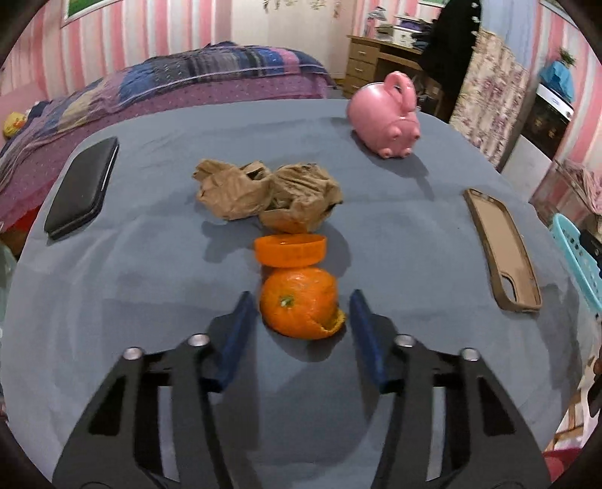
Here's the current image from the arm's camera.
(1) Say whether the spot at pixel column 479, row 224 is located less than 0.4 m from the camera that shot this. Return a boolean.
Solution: True
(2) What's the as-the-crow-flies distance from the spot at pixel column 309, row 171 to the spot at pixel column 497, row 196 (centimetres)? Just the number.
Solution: 28.7
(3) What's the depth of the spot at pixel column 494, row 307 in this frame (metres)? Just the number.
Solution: 0.129
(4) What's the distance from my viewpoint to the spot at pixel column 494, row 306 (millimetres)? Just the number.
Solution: 129
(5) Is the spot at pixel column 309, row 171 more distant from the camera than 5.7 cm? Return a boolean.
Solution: True
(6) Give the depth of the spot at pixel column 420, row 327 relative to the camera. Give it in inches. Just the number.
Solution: 4.7
